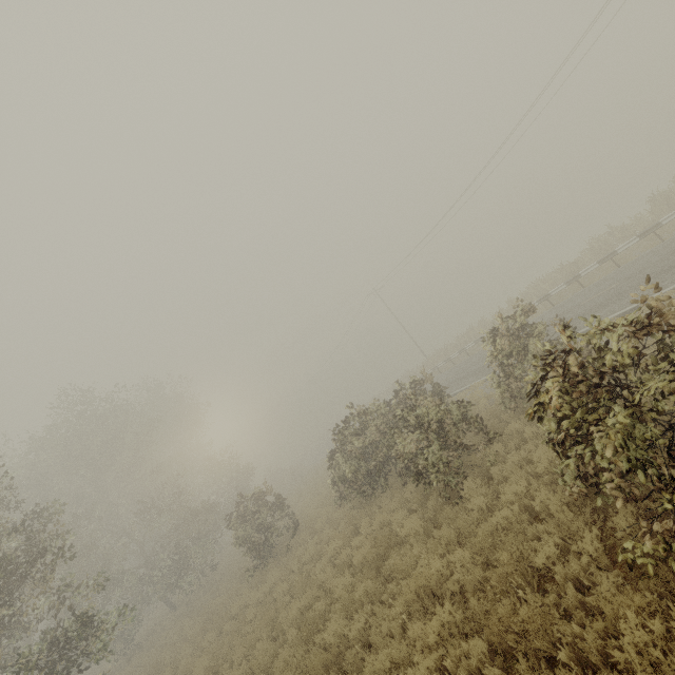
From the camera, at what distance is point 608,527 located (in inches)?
202

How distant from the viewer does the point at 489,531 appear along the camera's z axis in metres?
6.36

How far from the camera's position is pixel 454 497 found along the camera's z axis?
9570mm

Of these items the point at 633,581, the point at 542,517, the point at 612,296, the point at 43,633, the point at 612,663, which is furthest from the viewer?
the point at 612,296

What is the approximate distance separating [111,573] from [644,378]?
27.2m

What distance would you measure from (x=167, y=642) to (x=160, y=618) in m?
8.59

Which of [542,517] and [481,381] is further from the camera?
[481,381]

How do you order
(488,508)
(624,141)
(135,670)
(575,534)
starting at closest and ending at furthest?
(575,534) → (488,508) → (135,670) → (624,141)

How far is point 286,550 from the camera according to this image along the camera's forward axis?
637 inches

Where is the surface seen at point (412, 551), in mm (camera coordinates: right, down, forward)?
(1850, 5240, 8281)

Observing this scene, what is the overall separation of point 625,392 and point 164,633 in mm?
25129

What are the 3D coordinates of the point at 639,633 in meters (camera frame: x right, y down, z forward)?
(3.00, 2.94, 3.36)

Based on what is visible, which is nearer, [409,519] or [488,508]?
[488,508]

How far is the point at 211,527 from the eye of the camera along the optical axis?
2820 cm

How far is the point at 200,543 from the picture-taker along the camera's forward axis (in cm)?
2284

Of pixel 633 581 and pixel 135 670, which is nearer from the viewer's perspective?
pixel 633 581

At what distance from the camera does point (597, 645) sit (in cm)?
389

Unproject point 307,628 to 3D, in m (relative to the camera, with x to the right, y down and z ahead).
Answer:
(-0.77, 7.46, 8.66)

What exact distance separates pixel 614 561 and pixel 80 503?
28.3 meters

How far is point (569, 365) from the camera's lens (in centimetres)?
497

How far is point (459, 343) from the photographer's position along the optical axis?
107 feet
